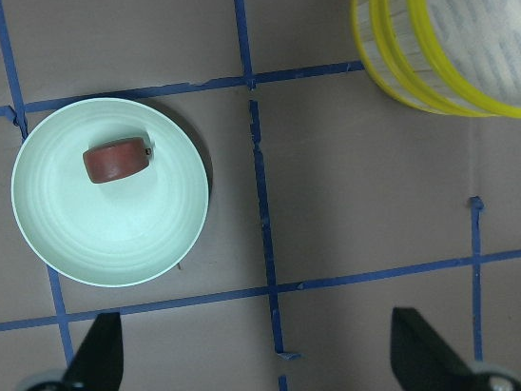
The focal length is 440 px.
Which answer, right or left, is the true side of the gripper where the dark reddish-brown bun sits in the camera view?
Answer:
Left
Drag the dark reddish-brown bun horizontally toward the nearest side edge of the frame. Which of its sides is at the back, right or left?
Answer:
Right
